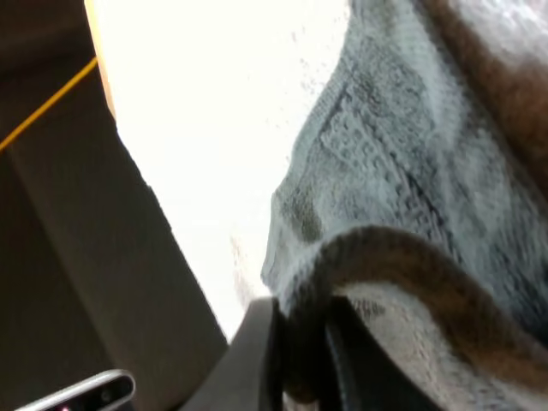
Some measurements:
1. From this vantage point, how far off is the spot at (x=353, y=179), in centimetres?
20.5
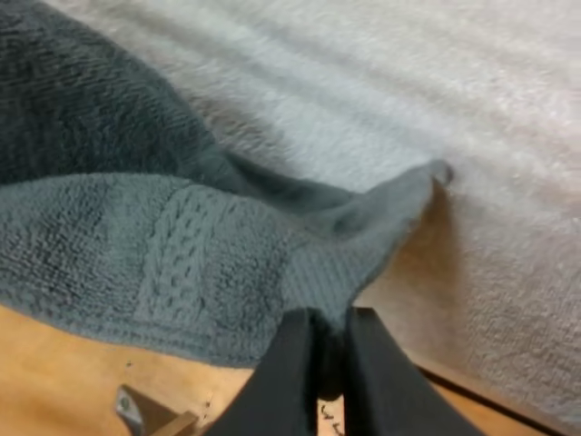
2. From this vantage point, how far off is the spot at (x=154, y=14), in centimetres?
43.2
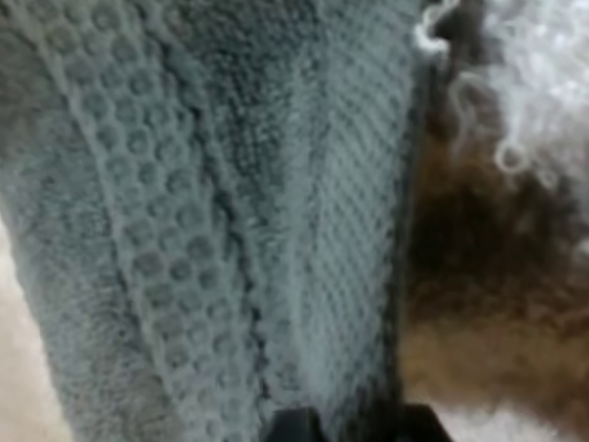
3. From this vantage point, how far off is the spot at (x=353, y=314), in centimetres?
10.2
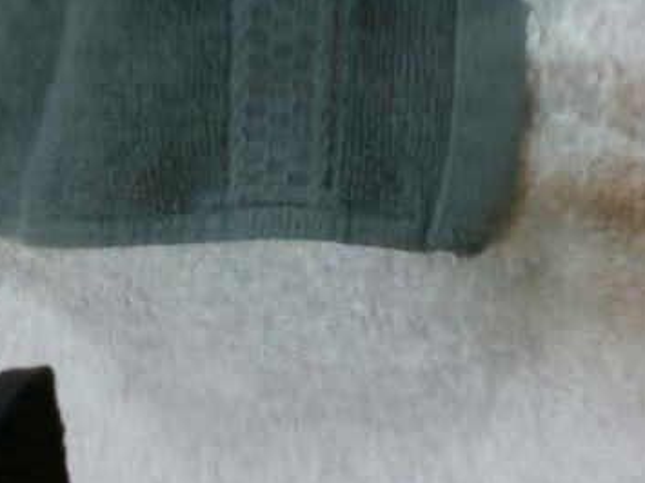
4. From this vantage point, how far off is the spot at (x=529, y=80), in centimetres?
29.7
